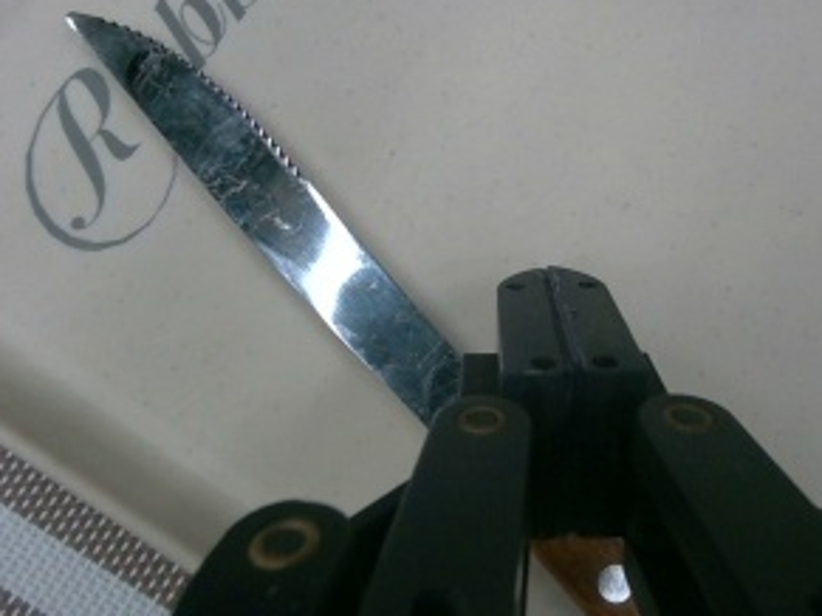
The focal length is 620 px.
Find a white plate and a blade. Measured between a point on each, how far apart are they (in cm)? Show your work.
White plate: at (761, 128), depth ≈ 12.9 cm
Blade: at (275, 204), depth ≈ 12.0 cm
Difference in the image plane ≈ 10.1 cm
Depth difference = 12.9 − 12.0 = 0.9 cm
Distance = √(difference in the image plane² + depth difference²) = √(10.1² + 0.9²) = 10.1 cm
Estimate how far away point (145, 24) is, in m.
0.126
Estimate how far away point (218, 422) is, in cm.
11.3
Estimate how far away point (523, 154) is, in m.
0.125
